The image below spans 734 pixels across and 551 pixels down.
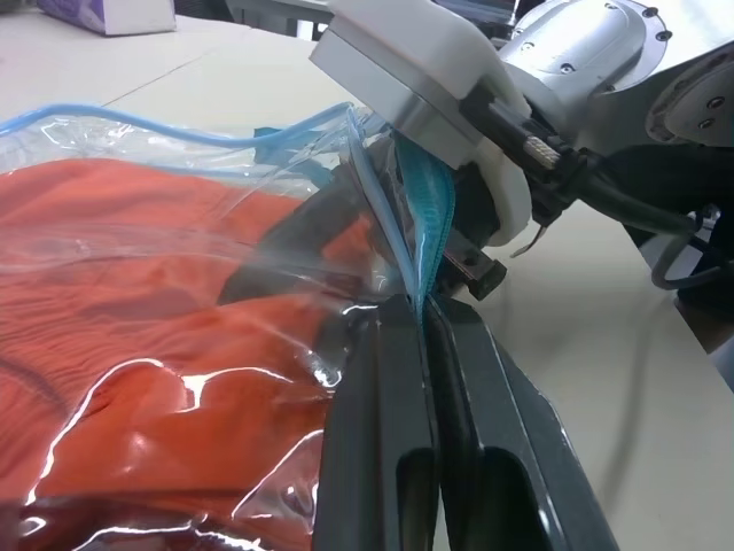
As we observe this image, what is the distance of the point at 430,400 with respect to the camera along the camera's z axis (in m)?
0.063

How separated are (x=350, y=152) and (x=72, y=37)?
1.631 feet

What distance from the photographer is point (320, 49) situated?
111mm

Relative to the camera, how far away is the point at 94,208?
0.679 ft

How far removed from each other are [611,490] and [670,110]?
0.140 metres

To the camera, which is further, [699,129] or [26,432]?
[699,129]

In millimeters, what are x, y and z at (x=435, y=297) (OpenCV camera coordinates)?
(13, 4, 87)

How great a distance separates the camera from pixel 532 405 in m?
0.064

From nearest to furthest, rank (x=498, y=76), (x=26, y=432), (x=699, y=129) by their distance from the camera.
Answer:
(x=498, y=76)
(x=26, y=432)
(x=699, y=129)

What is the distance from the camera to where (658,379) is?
209 millimetres

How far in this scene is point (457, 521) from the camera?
2.47 inches

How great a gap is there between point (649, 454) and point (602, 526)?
0.150m

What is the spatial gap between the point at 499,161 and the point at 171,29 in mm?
580

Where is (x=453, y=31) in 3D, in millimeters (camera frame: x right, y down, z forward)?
(19, -53, 96)

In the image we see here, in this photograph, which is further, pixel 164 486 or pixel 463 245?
pixel 463 245

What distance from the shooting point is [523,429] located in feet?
0.199

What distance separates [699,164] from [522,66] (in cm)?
9.5

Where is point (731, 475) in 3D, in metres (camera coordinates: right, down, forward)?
(0.141, 0.077, 0.172)

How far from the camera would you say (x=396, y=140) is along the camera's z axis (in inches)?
4.72

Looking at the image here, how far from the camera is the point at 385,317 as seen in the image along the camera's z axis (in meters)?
0.078

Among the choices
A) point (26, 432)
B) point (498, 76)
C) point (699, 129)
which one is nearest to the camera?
point (498, 76)

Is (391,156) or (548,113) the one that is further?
(548,113)

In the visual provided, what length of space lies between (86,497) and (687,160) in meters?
0.249
